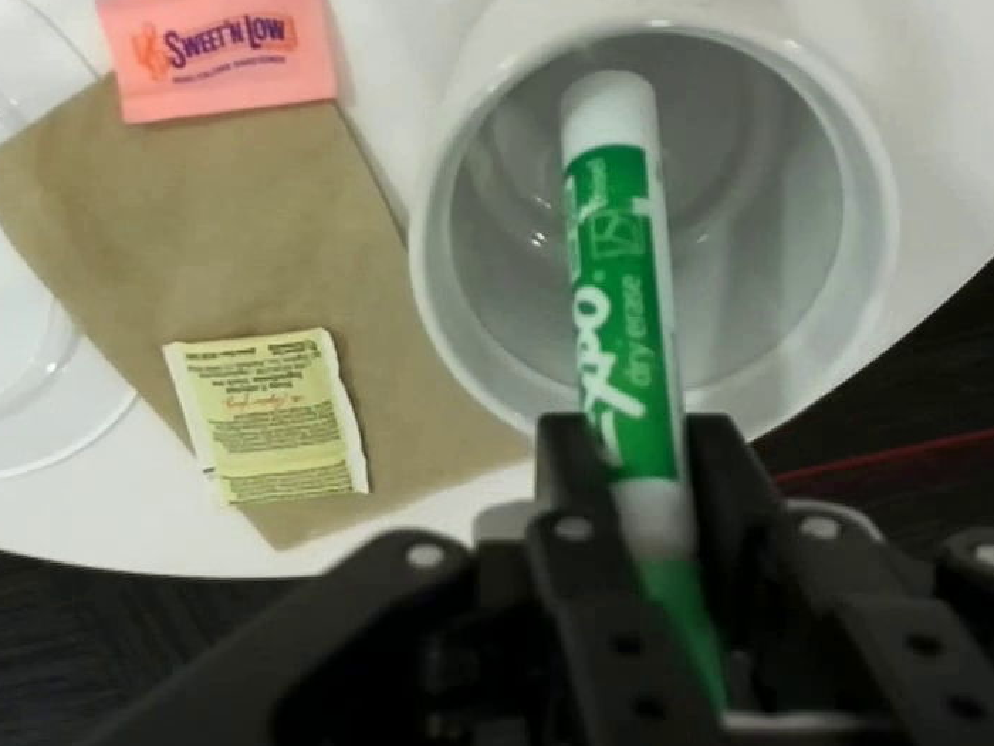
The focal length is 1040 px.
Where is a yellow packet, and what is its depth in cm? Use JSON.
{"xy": [273, 417], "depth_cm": 34.1}
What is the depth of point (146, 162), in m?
0.300
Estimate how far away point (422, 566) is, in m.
0.118
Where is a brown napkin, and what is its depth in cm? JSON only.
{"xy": [239, 240], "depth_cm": 31.2}
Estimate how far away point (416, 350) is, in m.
0.331
